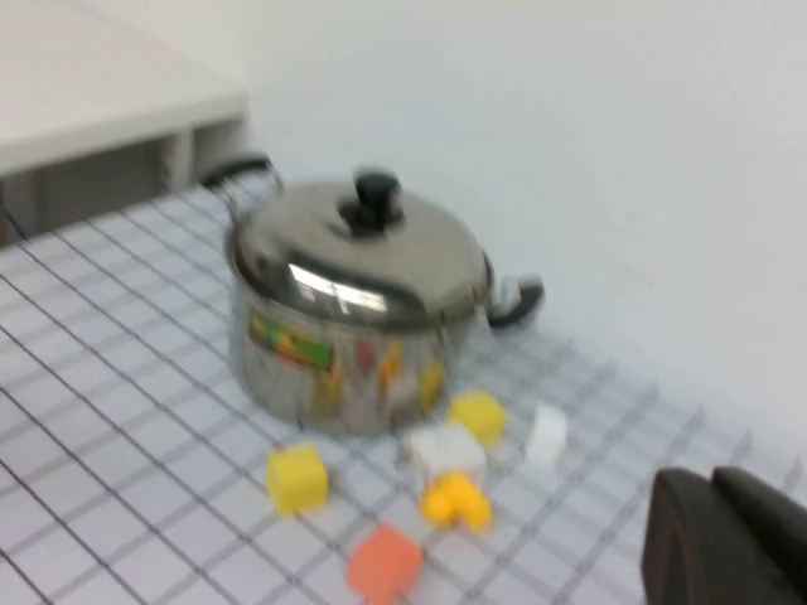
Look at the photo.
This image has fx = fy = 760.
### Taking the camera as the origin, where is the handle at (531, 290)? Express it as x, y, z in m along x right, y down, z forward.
(0.108, -0.024, 0.636)

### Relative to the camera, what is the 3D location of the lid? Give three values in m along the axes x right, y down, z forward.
(-0.030, -0.051, 0.582)

